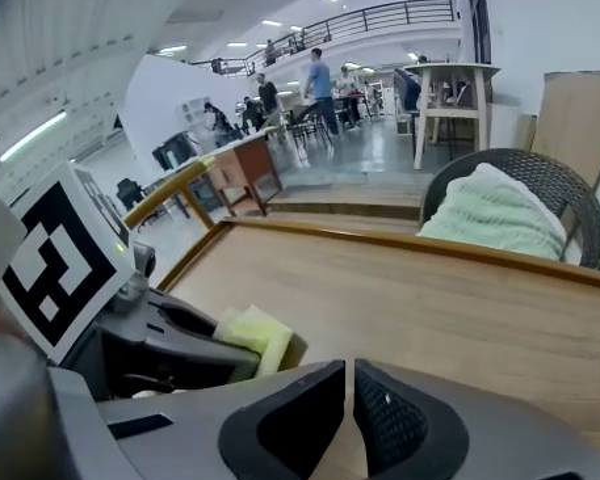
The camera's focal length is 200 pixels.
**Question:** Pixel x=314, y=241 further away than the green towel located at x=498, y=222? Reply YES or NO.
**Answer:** NO

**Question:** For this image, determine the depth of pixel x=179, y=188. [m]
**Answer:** about 0.365 m

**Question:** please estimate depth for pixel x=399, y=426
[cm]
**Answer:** about 4.9 cm

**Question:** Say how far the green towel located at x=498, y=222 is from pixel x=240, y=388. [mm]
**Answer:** about 555 mm

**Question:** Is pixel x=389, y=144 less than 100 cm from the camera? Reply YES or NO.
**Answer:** NO

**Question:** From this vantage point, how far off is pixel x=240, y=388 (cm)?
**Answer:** about 6.9 cm

